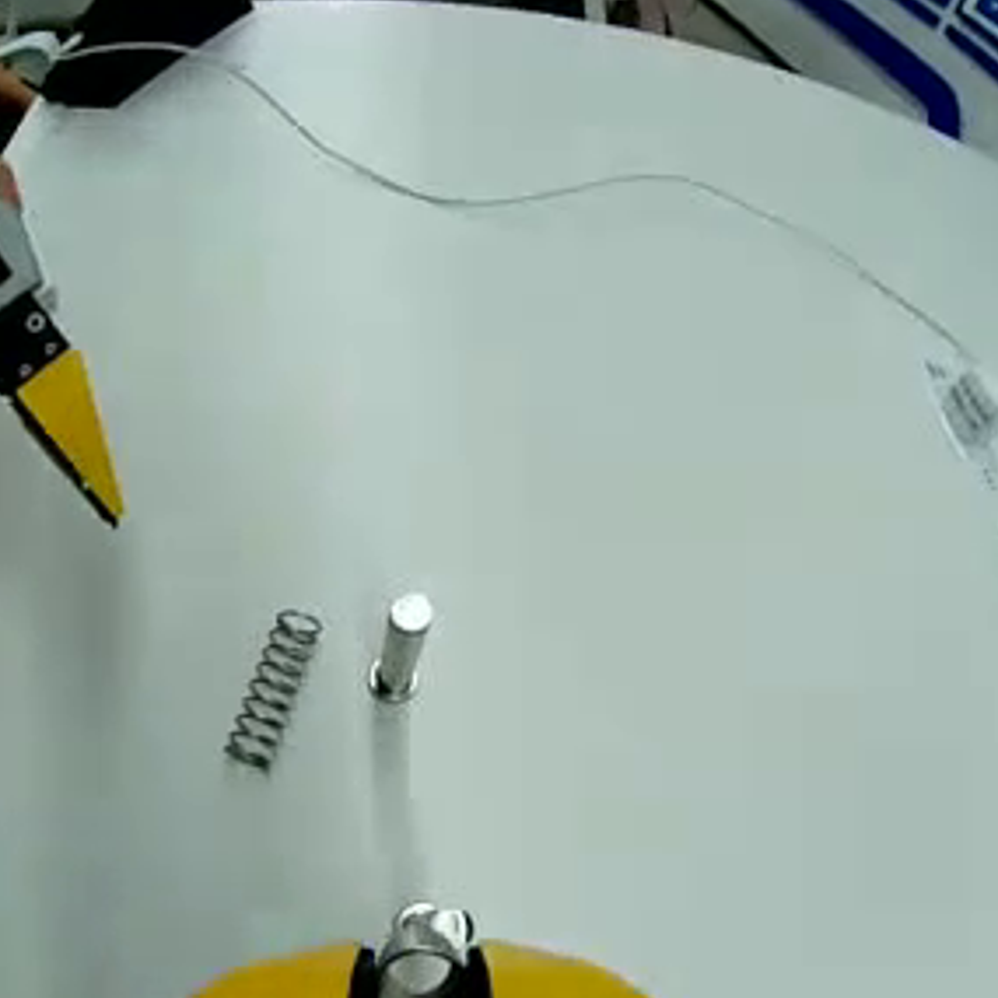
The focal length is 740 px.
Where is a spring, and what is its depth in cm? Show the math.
Pixel: (264, 712)
Opposite edges: (245, 764), (301, 610)
Apparent size = sqrt((301 - 245)^2 + (764 - 610)^2) = 164 px
Physical size: about 5.6 cm
Depth = focal length * physical size / apparent size = 740 * 5.6 / 164 = 25.3 cm
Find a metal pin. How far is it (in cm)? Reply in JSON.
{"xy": [414, 611], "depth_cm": 19.6}
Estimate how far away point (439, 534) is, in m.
0.27
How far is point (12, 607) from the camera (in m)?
0.24
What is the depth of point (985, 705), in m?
0.28
